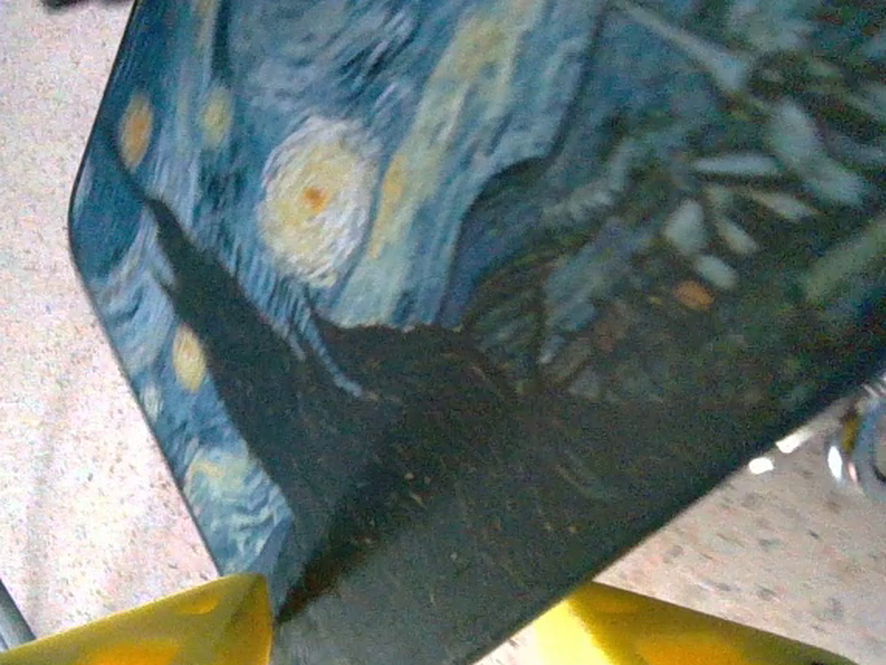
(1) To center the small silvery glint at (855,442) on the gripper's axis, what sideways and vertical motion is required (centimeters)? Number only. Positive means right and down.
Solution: (8.0, -1.5)
